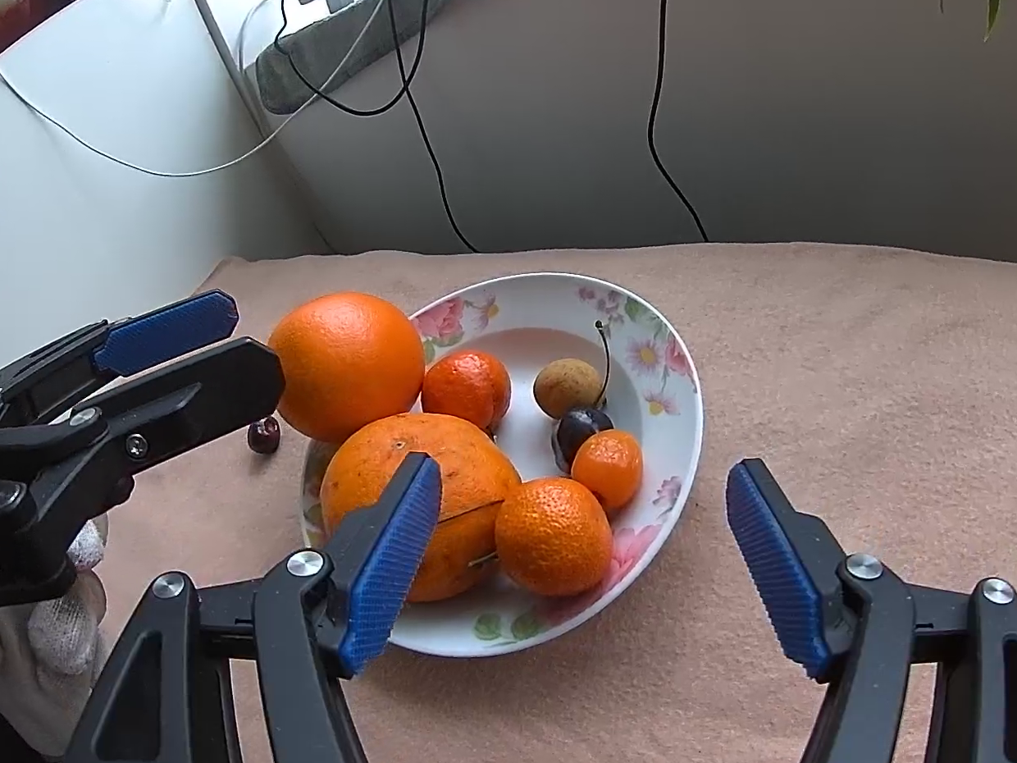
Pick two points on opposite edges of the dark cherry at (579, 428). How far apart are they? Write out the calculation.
Actual size ≈ 2.5 cm
Opposite edges: (554, 454), (600, 409)
Size in pixels = √((600 − 554)² + (454 − 409)²) = 64 px
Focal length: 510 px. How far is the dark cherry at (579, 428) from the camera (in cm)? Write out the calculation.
Distance = focal length × actual size ÷ size in pixels = 510 × 2.5 ÷ 64 = 19.9 cm
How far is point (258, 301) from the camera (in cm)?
39.2
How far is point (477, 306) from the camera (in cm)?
25.6
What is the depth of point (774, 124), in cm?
34.3
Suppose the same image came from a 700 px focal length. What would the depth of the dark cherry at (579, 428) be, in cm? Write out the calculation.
Distance = focal length × actual size ÷ size in pixels = 700 × 2.5 ÷ 64 = 27.3 cm
